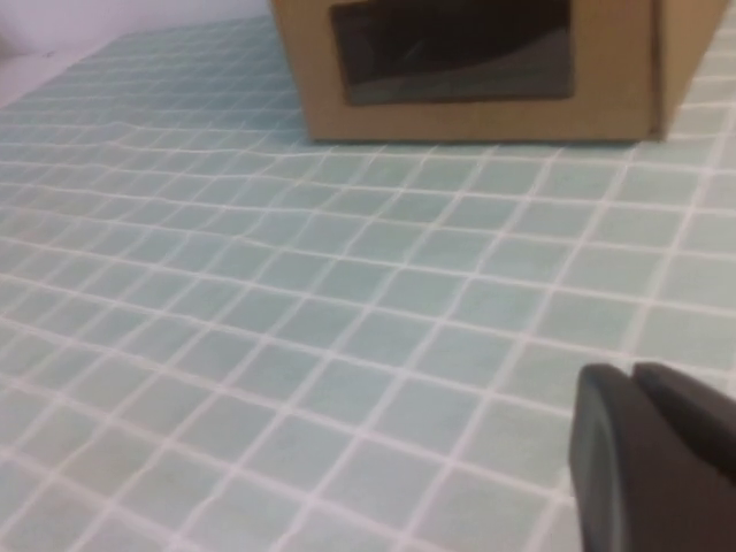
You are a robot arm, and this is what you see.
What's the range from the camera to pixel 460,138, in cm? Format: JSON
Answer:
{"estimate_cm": 50.9}
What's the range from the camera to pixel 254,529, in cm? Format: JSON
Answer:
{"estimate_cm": 29.9}
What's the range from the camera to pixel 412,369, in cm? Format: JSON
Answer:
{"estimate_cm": 34.8}
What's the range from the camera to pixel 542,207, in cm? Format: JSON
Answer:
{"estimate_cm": 42.3}
